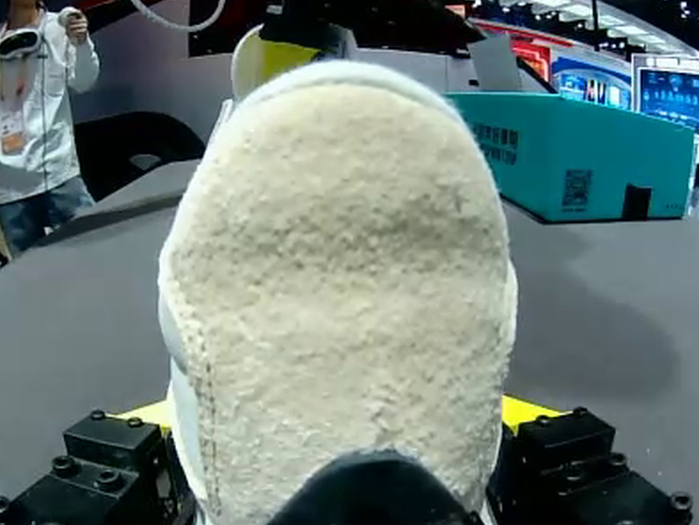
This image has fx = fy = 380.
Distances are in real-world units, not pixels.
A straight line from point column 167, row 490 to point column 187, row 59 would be 2.728 m long.
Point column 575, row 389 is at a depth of 0.149 m.
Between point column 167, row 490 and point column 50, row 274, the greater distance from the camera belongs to point column 50, row 274.
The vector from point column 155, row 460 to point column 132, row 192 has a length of 0.629 m.
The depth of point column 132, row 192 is 0.574 m.
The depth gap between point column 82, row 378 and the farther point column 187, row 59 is 1.973 m.
